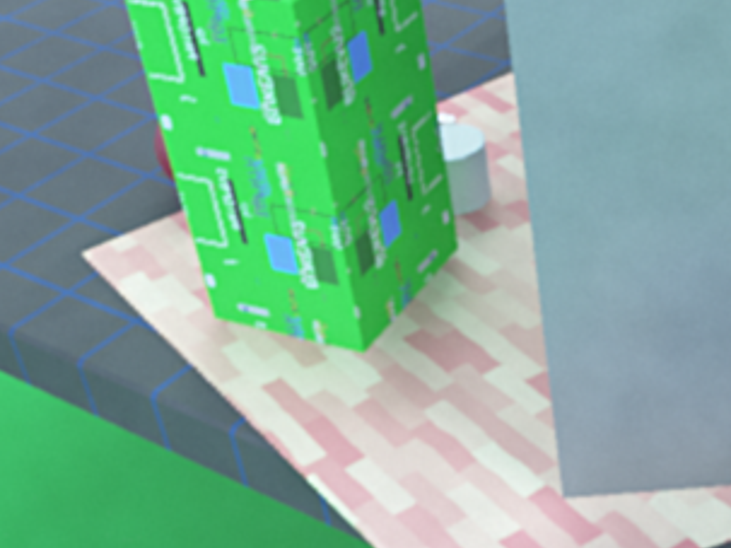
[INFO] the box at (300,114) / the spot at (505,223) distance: 14 centimeters
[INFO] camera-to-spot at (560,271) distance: 42 centimeters
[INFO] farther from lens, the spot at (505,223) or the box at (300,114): the spot at (505,223)
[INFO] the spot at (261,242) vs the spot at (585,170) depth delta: 14 centimeters
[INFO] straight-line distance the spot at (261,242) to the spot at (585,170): 17 centimeters
